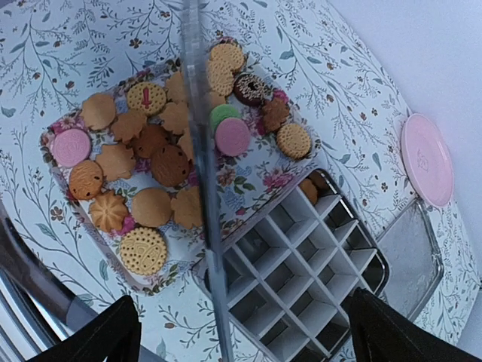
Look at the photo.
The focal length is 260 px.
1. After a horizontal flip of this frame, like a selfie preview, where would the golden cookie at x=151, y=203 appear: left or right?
right
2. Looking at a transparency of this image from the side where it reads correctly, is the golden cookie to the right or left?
left
